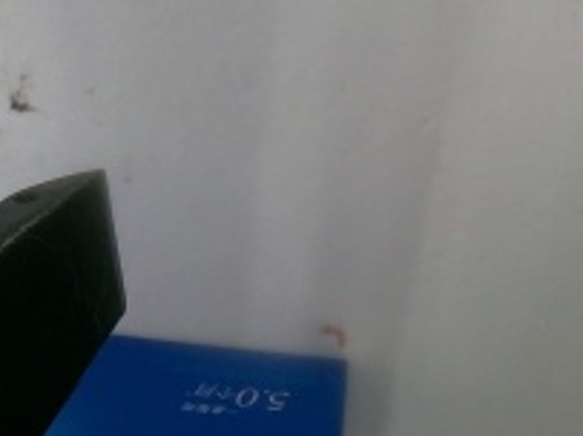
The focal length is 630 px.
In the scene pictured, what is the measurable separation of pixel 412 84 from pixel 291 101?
4.0 centimetres

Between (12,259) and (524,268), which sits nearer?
(12,259)

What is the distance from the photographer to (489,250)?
0.716ft

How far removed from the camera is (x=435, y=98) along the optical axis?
20.0cm

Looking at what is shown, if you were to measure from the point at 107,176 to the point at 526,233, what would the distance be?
148mm

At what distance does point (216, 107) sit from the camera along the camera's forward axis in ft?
0.692

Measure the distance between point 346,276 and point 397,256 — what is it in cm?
2.0

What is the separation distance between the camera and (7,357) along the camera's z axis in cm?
7.5

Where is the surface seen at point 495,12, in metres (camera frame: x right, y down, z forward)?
(0.065, -0.065, 0.188)

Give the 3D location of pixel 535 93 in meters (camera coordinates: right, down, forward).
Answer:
(0.080, -0.041, 0.195)

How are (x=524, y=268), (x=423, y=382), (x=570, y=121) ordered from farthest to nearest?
(x=423, y=382), (x=524, y=268), (x=570, y=121)

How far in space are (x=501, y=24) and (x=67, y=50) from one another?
0.141m

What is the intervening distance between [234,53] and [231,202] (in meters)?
0.052

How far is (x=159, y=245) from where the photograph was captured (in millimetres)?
233

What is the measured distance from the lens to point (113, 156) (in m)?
0.222

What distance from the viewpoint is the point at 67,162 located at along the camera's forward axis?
22.5 centimetres

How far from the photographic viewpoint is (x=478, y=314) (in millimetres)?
228

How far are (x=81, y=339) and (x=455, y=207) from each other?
0.500 ft

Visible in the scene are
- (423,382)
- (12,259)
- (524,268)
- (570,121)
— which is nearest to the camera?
(12,259)

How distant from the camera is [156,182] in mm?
224

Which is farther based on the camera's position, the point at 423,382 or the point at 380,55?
the point at 423,382

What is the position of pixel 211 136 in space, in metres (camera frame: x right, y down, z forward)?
(-0.027, -0.028, 0.215)

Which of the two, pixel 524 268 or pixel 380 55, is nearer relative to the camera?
pixel 380 55
